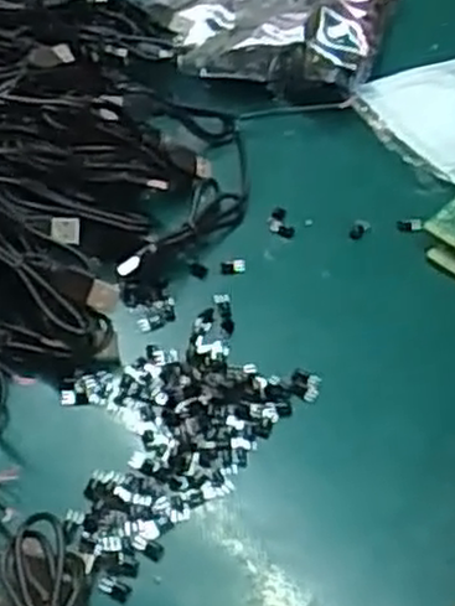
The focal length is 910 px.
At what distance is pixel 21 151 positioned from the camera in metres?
0.418

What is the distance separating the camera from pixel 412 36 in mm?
559

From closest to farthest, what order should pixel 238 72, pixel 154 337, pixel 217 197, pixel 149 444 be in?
1. pixel 149 444
2. pixel 154 337
3. pixel 217 197
4. pixel 238 72

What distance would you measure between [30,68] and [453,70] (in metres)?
0.247

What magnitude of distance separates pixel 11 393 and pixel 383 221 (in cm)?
20.5

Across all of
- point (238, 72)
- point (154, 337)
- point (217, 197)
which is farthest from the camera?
point (238, 72)

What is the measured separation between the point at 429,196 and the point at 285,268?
0.302 ft

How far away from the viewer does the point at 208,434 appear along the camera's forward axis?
377mm

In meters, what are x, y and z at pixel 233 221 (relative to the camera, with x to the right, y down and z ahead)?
(0.003, -0.041, 0.461)

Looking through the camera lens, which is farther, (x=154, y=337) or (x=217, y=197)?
(x=217, y=197)

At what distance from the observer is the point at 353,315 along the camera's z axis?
42.9cm

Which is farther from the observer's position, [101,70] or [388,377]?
[101,70]

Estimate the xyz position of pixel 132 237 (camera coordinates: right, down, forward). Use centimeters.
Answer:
(-4.6, -3.2, 43.9)

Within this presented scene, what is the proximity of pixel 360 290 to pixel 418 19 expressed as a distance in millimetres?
222

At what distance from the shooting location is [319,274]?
1.455 ft

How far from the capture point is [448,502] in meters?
0.364

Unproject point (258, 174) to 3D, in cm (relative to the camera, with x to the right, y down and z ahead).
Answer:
(1.6, -6.9, 48.9)

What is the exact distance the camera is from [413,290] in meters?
0.443

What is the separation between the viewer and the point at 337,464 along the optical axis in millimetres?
374

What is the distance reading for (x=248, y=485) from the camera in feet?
1.202

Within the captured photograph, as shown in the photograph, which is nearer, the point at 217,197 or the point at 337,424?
the point at 337,424

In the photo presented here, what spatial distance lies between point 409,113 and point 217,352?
0.647ft

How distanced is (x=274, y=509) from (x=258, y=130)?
234 mm
